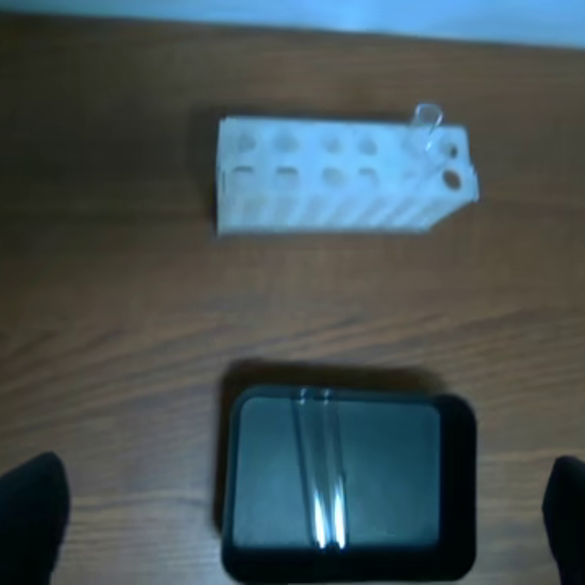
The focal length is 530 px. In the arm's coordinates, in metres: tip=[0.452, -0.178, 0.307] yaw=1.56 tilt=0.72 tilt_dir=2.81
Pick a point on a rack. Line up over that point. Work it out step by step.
Rack: pixel (338, 176)
Going straight down, the gripper lands at: (216, 424)
Offset right in the picture ≈ 0.068 m
Offset up in the picture ≈ 0.170 m
Picture right, in the arm's axes = (cos(yaw), sin(yaw)) = (cos(1.56), sin(1.56)) = (0.011, 1.000)
Picture up, in the arm's axes = (-sin(yaw), cos(yaw)) = (-1.000, 0.011)
Move = offset right × picture right + offset up × picture up = 0.068 × (0.011, 1.000) + 0.170 × (-1.000, 0.011) = (-0.169, 0.070) m
Target = tip + move = (0.452, -0.178) + (-0.169, 0.070) = (0.283, -0.108) m
Length of the move = √((-0.169)² + 0.070²) = 0.183 m
Lined up before moving (within 0.02 m)? 0.183 ≥ 0.02, so no
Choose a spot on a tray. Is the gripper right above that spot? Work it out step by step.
Tray: pixel (444, 489)
Going straight down, the gripper lands at: (216, 424)
Offset right in the picture ≈ 0.182 m
Offset up in the picture ≈ -0.047 m
Picture right, in the arm's axes = (cos(yaw), sin(yaw)) = (cos(1.56), sin(1.56)) = (0.011, 1.000)
Picture up, in the arm's axes = (-sin(yaw), cos(yaw)) = (-1.000, 0.011)
Move = offset right × picture right + offset up × picture up = 0.182 × (0.011, 1.000) + (-0.047) × (-1.000, 0.011) = (0.049, 0.181) m
Target = tip + move = (0.452, -0.178) + (0.049, 0.181) = (0.501, 0.003) m
Length of the move = √(0.049² + 0.181²) = 0.188 m
Lined up (within 0.02 m)? 0.188 ≥ 0.02, so no
